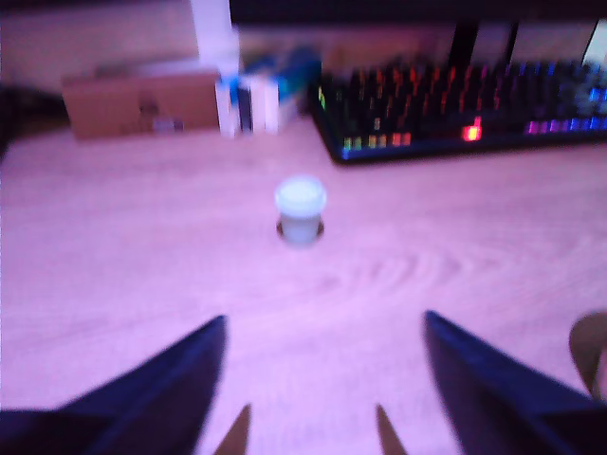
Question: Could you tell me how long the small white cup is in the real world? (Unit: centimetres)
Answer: Approx. 5 cm.

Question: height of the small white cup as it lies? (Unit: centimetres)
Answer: Approx. 4 cm.

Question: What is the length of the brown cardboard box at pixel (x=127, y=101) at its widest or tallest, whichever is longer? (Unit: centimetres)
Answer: Approx. 13 cm.

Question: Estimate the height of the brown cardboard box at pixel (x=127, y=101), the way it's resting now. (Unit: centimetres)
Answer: Approx. 6 cm.

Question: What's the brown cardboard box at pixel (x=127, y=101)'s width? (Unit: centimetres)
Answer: Approx. 6 cm.

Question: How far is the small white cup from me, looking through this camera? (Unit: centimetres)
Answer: Approx. 29 cm.

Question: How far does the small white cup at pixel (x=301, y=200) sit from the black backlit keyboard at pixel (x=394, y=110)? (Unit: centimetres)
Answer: Approx. 18 cm.

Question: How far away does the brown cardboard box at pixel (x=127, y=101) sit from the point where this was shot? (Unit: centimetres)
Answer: Approx. 41 cm.

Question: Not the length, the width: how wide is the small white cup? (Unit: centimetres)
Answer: Approx. 3 cm.

